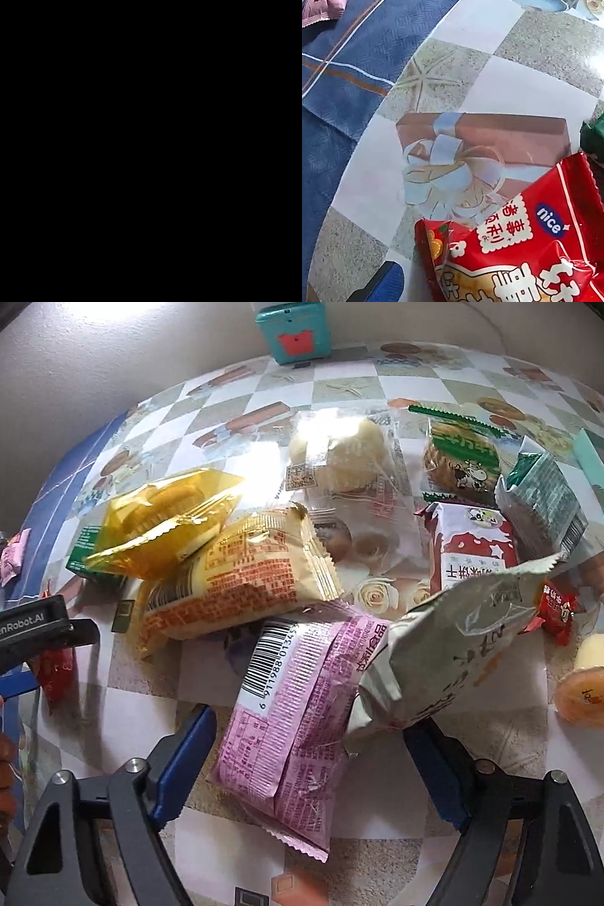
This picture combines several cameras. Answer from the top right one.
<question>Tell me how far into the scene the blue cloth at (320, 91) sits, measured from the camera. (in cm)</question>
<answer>That's 16.9 centimetres.</answer>
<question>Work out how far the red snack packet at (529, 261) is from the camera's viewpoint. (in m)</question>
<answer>Depth: 0.072 metres.</answer>
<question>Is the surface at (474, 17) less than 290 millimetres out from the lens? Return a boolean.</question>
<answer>True</answer>
